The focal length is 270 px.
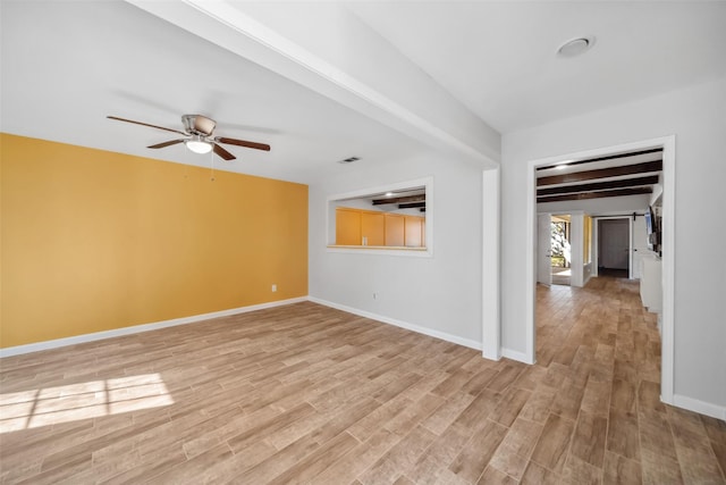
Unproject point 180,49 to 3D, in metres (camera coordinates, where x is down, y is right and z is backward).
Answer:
(-1.21, -1.14, -1.68)

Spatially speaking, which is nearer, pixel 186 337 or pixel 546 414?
pixel 546 414

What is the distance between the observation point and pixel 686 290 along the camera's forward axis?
2.12 m

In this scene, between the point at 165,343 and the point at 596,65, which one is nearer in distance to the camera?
the point at 596,65

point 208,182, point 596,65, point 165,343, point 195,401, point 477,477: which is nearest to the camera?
point 477,477

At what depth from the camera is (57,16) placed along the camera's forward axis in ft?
4.78

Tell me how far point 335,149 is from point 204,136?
4.95 feet

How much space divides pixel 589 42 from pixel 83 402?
4.51 meters

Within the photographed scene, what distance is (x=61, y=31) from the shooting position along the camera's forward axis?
156 centimetres

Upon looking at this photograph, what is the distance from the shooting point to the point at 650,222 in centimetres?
518

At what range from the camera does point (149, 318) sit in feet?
13.0

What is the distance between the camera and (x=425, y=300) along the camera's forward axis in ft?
12.4

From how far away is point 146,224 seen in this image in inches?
156

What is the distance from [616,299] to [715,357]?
4731mm

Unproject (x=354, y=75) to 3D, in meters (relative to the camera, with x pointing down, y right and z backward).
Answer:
(-0.86, -0.04, -1.38)

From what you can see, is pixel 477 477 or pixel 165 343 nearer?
pixel 477 477

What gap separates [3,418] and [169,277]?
231 centimetres

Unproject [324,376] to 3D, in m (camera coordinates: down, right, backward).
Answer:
(1.31, -0.37, -2.63)

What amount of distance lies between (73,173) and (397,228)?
6749mm

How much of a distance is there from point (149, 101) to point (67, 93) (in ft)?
1.99

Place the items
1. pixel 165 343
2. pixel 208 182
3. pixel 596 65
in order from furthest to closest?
pixel 208 182, pixel 165 343, pixel 596 65

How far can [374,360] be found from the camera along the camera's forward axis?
9.73ft

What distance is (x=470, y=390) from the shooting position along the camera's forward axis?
2.38 m
